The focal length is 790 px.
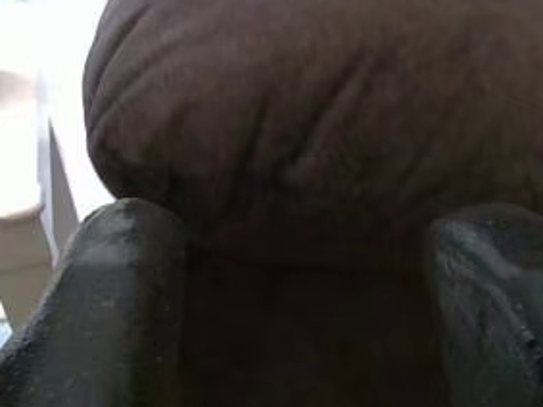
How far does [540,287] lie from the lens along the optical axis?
7.4 cm

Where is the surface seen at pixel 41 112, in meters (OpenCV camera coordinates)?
(-0.222, -0.088, 0.735)

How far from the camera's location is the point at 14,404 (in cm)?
6.1

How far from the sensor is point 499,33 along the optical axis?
27.2cm

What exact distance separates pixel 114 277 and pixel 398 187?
0.647 ft

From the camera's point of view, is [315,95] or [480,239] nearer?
[480,239]

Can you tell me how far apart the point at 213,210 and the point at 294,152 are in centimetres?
3.6

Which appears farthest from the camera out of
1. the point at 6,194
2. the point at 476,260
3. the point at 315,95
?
the point at 6,194

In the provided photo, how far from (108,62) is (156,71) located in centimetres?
3.2

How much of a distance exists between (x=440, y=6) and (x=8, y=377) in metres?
0.239

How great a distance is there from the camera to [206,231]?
0.283m

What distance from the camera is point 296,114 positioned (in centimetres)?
25.8

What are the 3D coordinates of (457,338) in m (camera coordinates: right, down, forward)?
(0.022, 0.016, 0.092)

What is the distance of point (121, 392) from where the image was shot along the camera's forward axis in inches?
2.47

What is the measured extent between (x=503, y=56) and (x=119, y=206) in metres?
0.207

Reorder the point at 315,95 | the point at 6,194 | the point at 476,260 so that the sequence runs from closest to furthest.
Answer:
1. the point at 476,260
2. the point at 315,95
3. the point at 6,194

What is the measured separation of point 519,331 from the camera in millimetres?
71

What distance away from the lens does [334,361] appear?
0.364 m

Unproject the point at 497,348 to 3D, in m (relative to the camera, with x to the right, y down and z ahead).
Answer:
(0.022, 0.014, 0.077)

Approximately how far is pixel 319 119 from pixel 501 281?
18.5 centimetres

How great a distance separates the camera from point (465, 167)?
0.864 ft

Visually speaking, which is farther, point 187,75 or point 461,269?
point 187,75

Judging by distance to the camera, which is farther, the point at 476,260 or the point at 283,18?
the point at 283,18
